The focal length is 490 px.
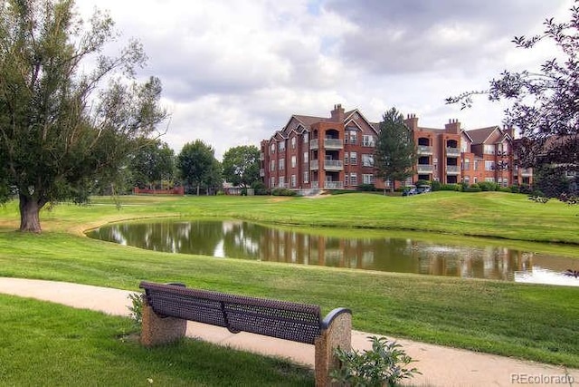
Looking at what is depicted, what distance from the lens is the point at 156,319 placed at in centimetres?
588

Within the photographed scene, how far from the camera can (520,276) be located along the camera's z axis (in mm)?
16312

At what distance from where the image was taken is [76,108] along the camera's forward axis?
2202 centimetres

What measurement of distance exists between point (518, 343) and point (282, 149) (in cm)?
7072

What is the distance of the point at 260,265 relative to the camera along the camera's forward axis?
1544 cm

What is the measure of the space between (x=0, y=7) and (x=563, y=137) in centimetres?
2226

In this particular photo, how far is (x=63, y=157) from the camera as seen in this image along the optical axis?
21.8 meters

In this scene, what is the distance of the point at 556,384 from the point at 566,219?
29349 mm

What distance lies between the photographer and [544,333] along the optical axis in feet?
23.9

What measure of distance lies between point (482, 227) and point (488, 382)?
2891 centimetres

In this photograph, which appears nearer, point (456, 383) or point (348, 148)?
point (456, 383)

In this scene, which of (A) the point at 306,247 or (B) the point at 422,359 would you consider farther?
(A) the point at 306,247

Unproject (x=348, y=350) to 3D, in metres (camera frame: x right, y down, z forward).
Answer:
(0.59, 1.56, 4.88)

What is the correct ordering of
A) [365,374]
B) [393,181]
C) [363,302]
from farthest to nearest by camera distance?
[393,181]
[363,302]
[365,374]

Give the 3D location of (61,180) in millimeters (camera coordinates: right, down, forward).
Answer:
(-10556, -585, 22641)

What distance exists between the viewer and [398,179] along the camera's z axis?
65562mm

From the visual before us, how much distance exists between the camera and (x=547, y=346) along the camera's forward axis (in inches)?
261

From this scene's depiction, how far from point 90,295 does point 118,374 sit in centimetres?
429

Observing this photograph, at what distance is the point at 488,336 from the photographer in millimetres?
6984

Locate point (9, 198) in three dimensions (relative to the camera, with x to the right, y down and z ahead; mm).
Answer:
(-13769, 222, 24094)

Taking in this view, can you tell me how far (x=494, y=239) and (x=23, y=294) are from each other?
26107 mm

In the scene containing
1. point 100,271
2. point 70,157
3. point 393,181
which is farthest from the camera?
point 393,181

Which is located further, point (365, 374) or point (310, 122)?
point (310, 122)
